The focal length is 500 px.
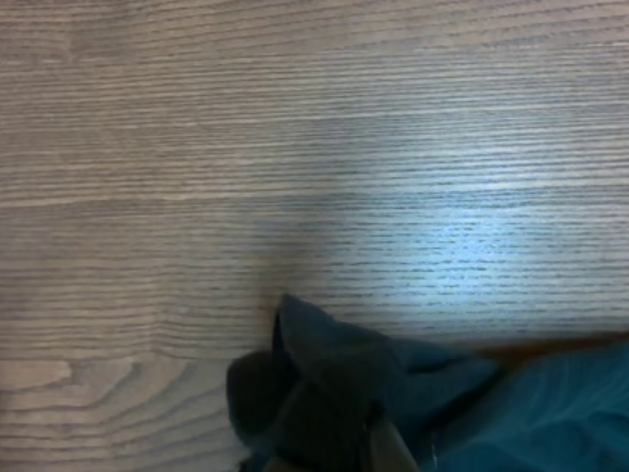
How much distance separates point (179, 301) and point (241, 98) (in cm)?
11.9

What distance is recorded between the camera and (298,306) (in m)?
0.272

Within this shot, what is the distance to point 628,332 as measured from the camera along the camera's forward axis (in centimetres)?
25.6

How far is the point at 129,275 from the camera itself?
0.283 metres

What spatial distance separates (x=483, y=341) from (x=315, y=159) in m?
0.135

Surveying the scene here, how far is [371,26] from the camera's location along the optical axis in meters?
0.280

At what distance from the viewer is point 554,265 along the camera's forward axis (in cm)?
26.2

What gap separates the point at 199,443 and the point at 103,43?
0.763ft

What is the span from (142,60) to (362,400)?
0.866 feet

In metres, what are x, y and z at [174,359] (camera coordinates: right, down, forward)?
(-0.077, 0.068, 0.277)

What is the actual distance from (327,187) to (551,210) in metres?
0.124

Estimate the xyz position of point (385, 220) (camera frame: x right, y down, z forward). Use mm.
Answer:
(39, -8, 272)

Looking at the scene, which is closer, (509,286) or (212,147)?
(509,286)

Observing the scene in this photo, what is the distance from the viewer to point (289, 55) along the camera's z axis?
28.3 cm

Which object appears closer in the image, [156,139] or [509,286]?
[509,286]

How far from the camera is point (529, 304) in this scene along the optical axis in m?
0.262

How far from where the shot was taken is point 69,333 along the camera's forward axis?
28.4cm

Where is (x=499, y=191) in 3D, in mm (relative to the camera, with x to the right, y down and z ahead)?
(102, -24, 267)

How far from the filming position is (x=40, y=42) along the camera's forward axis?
0.297 m

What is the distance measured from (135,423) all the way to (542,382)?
0.220m
